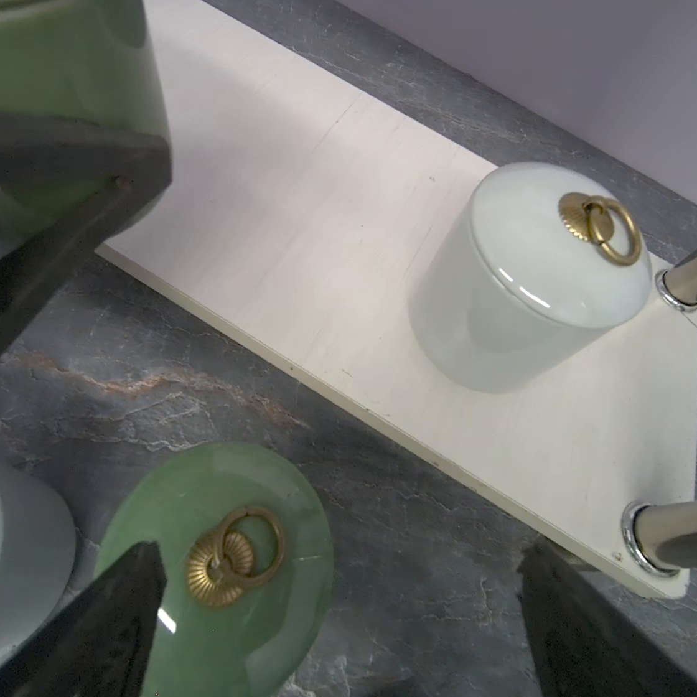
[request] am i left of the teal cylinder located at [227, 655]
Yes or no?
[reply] no
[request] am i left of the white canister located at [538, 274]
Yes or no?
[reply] yes
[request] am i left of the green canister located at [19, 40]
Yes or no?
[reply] no
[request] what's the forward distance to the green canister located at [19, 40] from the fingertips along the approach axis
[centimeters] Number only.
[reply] 5
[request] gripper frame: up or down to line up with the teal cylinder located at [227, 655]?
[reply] down
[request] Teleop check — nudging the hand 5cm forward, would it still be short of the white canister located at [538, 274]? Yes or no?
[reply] yes
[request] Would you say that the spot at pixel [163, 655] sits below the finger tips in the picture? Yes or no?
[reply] yes
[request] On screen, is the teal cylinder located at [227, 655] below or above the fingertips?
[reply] below
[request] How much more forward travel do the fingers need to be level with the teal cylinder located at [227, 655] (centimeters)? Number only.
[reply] 1
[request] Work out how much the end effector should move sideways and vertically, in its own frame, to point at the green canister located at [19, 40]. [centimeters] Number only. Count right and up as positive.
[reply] [-8, 10]
